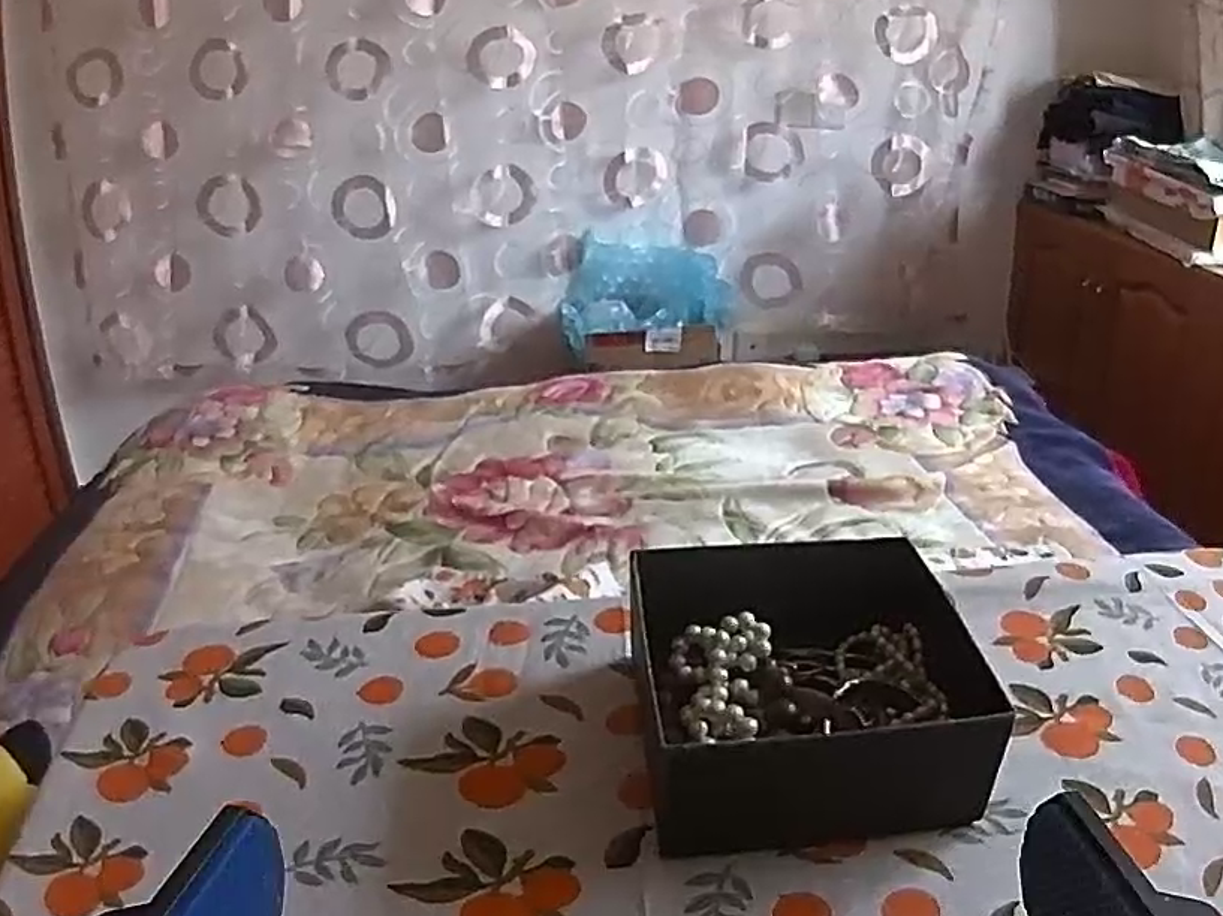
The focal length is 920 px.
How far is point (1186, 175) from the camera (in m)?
1.494
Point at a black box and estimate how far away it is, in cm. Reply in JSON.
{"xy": [726, 798], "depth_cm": 30.6}
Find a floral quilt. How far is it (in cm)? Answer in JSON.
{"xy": [252, 508], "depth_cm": 113.7}
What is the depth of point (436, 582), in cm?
99.5
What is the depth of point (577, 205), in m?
2.019
